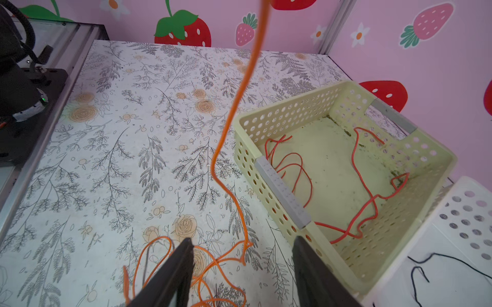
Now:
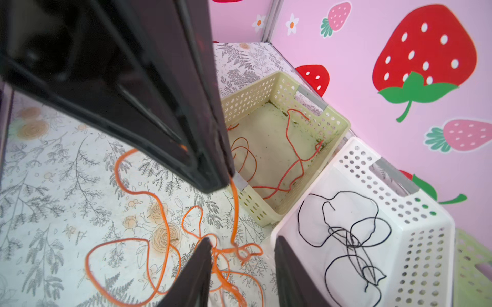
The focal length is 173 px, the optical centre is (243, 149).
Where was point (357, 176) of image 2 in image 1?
[464, 235]
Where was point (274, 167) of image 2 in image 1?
[333, 198]
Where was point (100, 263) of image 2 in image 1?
[106, 282]
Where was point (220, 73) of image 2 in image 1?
[272, 80]
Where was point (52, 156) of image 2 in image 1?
[91, 142]
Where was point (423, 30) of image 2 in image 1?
out of view
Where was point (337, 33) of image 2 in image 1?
[425, 42]
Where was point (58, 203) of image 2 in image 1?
[83, 194]
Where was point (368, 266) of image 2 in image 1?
out of view
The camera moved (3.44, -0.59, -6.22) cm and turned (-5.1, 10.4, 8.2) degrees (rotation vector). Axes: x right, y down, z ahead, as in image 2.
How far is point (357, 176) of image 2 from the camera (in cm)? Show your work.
Match in image 1: (464, 235)
Lens distortion: small
With the camera's turn undone = (464, 235) rotated by (5.1, -10.4, -8.2) degrees = (398, 180)
Parallax in x = 398 - 357 = 41 px
Pixels from centre = 398 - 243 = 155 px
Depth = (focal length × move right - pixels from centre × move ahead) / parallax = (173 × 3.44 - 155 × (-6.22)) / 41 = (595.12 - (-964.1)) / 41 = 1559.22 / 41 = 38.0 cm
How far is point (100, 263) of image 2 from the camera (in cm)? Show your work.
Match in image 1: (106, 282)
Lens distortion: small, but non-square pixels can throw off triangulation
Depth ≈ 22.3 cm
